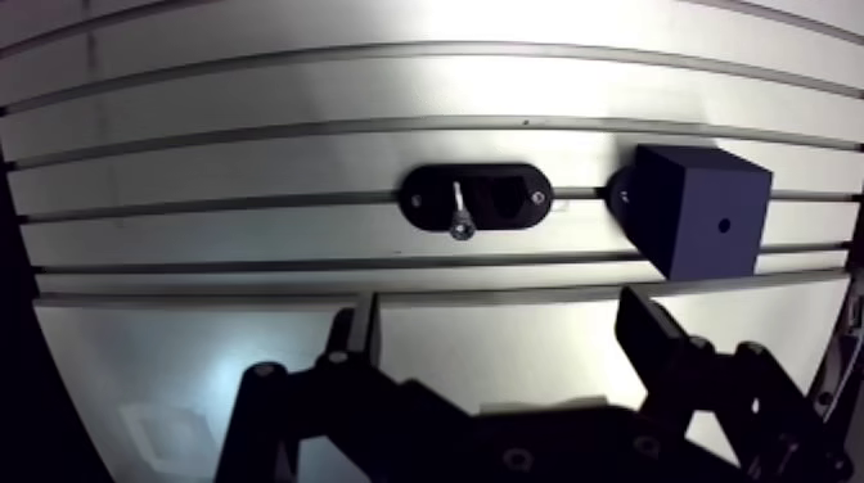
Which has more distance from the camera: the black oval holder near (508, 199) or the dark blue cube near (694, 193)? Answer in a sentence. -> My answer is the black oval holder.
What width must the gripper clear to close on the black oval holder near (508, 199) (cm)? No need to be exact. Tell me briefly. -> 4 centimetres, roughly.
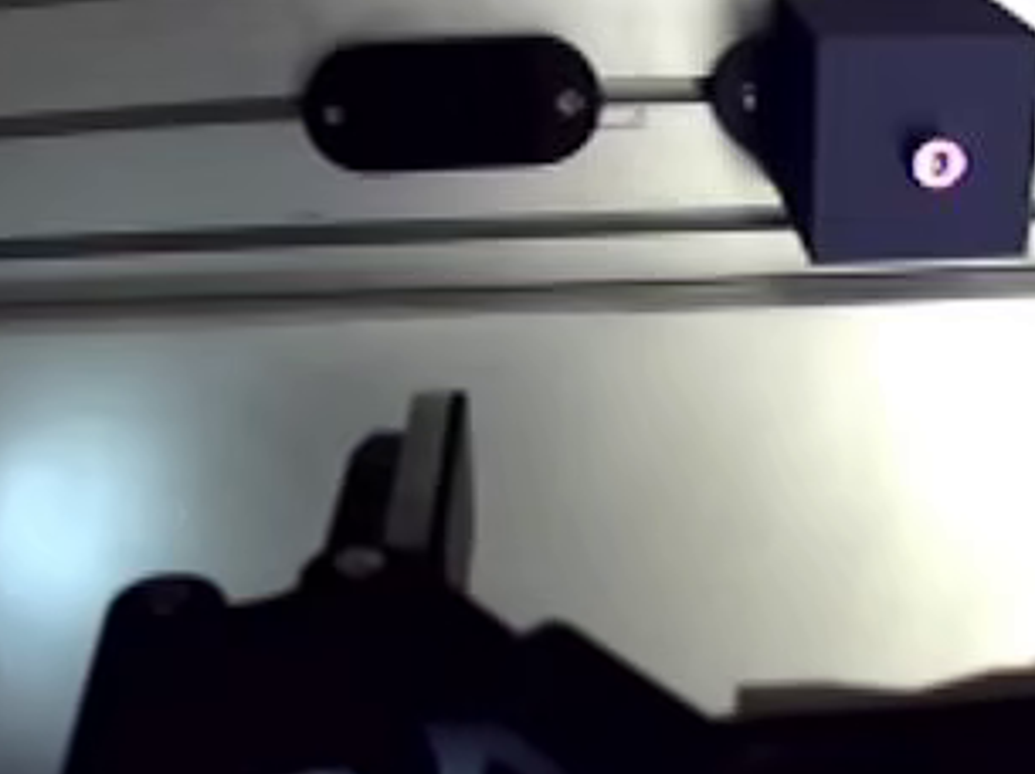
What width must the gripper clear to close on the black oval block near (449, 103) (cm)? No need to be exact. Tell me briefly. -> 4 centimetres, roughly.
